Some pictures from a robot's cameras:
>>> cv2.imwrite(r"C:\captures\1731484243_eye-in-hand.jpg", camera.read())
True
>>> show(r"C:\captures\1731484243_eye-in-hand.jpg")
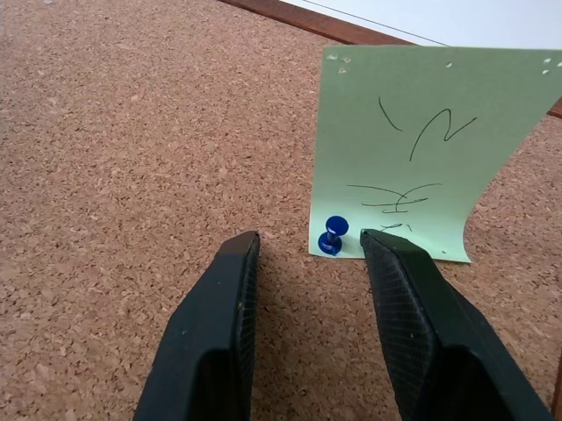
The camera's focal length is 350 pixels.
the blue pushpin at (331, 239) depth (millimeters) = 106
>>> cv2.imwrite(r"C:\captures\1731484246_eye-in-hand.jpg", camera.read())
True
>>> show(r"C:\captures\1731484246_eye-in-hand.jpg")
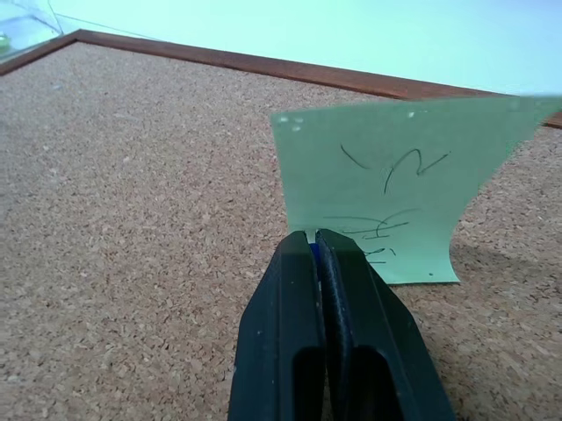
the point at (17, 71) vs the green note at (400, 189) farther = point at (17, 71)
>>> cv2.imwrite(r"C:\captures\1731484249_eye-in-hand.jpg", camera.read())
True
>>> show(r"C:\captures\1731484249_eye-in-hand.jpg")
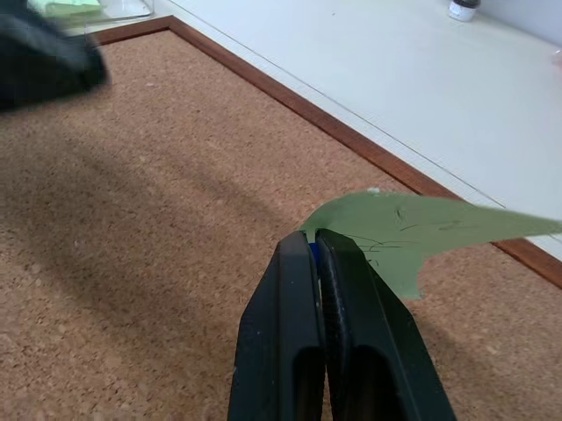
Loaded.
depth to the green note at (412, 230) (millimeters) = 98
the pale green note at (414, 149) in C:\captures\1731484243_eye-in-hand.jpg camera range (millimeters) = 89
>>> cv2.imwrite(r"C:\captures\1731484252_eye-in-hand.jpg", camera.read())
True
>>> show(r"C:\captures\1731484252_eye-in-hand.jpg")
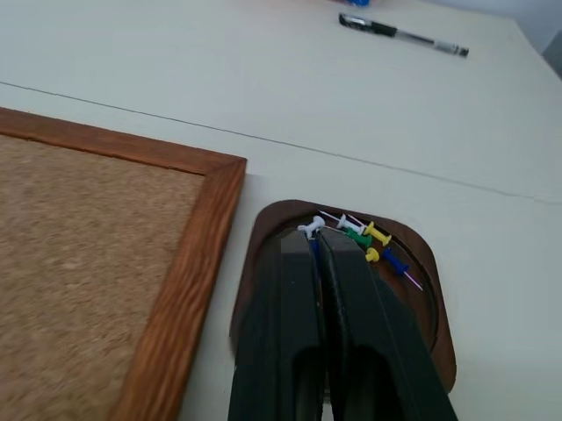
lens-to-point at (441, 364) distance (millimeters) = 141
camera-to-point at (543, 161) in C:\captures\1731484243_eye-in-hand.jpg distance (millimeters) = 134
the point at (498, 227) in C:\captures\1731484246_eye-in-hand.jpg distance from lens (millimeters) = 114
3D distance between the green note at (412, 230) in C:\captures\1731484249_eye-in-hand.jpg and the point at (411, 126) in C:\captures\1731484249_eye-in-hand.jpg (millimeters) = 205
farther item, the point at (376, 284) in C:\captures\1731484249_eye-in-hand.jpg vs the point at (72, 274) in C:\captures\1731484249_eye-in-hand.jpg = point at (72, 274) in C:\captures\1731484249_eye-in-hand.jpg
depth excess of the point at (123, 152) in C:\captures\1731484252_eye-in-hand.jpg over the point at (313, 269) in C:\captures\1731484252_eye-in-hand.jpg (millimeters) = 106
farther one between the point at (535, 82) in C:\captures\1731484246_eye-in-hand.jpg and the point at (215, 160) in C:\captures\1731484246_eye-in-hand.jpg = point at (535, 82) in C:\captures\1731484246_eye-in-hand.jpg
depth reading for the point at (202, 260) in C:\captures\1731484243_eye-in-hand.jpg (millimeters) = 106
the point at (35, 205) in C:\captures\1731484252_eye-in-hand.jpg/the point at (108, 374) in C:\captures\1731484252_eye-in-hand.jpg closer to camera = point at (108, 374) in C:\captures\1731484252_eye-in-hand.jpg
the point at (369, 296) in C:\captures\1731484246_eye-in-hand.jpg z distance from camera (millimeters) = 68
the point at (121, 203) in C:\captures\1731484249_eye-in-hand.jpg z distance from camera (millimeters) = 169
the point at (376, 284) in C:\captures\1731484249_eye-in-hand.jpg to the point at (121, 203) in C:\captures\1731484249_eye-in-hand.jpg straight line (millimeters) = 138
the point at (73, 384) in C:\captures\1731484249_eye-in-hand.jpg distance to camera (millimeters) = 117
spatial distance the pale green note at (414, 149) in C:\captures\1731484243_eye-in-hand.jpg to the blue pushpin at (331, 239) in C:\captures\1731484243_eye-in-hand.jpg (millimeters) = 35
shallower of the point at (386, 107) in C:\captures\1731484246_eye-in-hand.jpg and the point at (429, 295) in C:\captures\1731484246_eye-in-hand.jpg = point at (386, 107) in C:\captures\1731484246_eye-in-hand.jpg
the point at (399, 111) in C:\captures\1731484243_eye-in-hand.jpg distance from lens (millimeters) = 82
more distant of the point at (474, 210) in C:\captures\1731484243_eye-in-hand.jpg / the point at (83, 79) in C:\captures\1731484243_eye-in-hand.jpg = point at (83, 79) in C:\captures\1731484243_eye-in-hand.jpg
